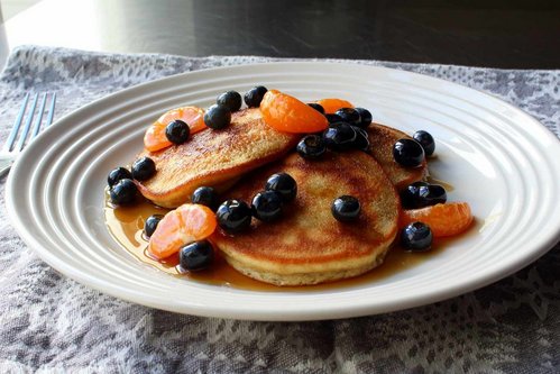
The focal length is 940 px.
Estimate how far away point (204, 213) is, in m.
0.44
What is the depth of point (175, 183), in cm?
47.6
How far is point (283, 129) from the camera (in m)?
0.49
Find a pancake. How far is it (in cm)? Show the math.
Location: (314, 221)
Endpoints: (227, 257), (395, 192)
Size in pixels = √((395 - 227)² + (257 - 192)²) = 180 px
Real size ≈ 8.3 cm
Distance from the camera = focal length · real size / size in pixels = 940 · 8.3 / 180 = 43.3 cm
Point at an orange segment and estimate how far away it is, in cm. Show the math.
Location: (440, 218)
Endpoints: (400, 218), (473, 218)
Size in pixels = 473 - 400 = 73 px
Real size ≈ 3.5 cm
Distance from the camera = focal length · real size / size in pixels = 940 · 3.5 / 73 = 45.1 cm
